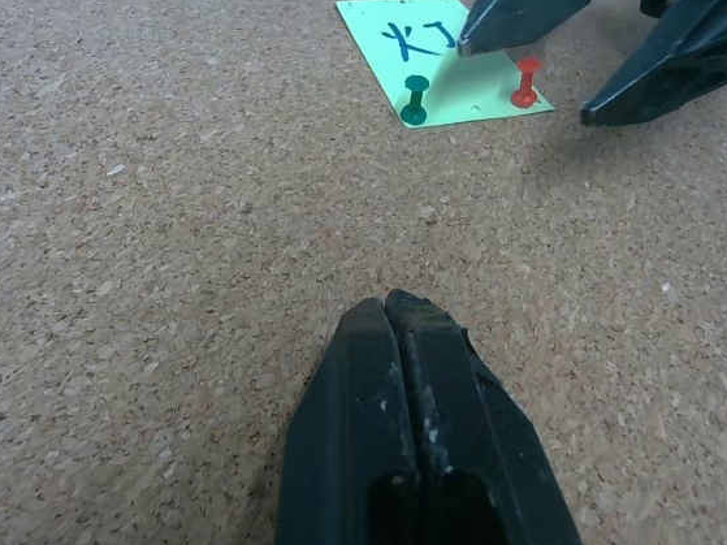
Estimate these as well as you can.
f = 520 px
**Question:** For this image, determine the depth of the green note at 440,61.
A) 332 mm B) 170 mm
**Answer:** B)

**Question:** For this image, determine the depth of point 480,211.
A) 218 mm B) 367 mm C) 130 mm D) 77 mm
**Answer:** C)

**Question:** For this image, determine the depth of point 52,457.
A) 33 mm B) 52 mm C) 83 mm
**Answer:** C)

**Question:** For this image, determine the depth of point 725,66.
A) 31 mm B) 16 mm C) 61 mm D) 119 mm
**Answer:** D)

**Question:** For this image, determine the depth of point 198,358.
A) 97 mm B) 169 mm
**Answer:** A)

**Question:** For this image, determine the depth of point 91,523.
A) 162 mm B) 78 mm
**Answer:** B)

